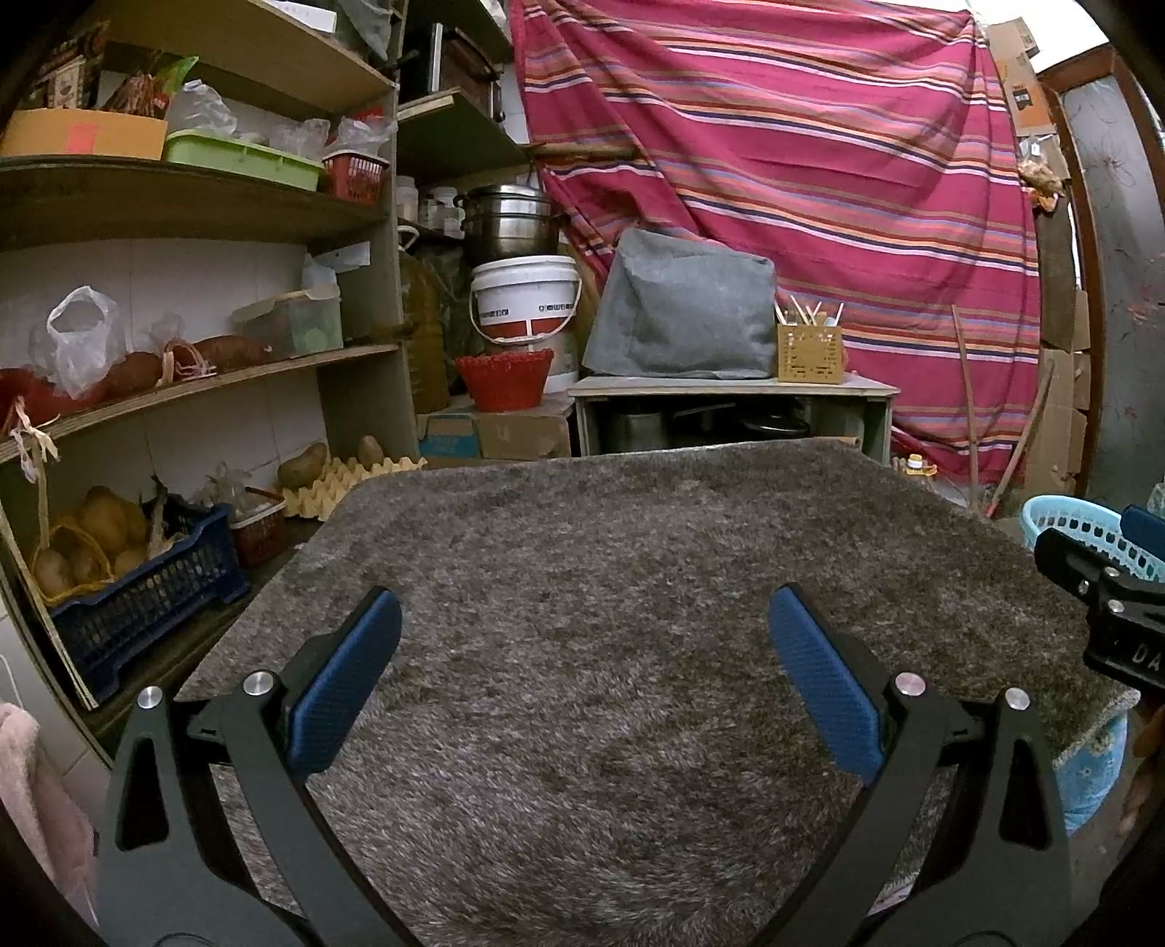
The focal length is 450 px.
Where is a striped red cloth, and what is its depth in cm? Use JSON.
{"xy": [835, 139], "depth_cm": 94.7}
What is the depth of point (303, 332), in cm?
67.9
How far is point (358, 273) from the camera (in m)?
0.850
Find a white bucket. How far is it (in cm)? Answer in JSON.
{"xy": [523, 297], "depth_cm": 111.0}
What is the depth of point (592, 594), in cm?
33.3
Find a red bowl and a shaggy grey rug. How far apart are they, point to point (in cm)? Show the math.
Red bowl: at (511, 379), depth ≈ 97.4 cm
Shaggy grey rug: at (588, 754), depth ≈ 19.0 cm
Gap across the image ≈ 36.7 cm
Depth gap = 97.4 - 19.0 = 78.4 cm
Straight-line distance = sqrt(gap across the image^2 + depth gap^2) = sqrt(36.7^2 + 78.4^2) = 86.6 cm
